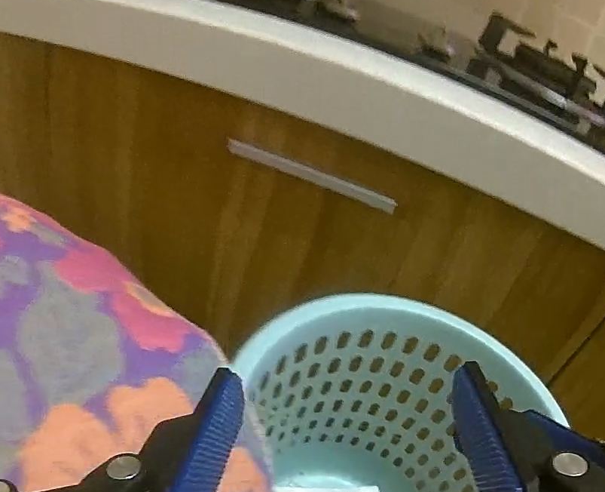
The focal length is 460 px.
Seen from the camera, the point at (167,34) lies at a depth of 12.9 in.
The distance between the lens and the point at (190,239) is 17.9 in.
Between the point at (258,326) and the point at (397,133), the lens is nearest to the point at (397,133).
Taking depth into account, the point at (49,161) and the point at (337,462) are 18.2 in apart.
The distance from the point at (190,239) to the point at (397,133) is 9.3 in.
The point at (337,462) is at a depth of 18.6 in.
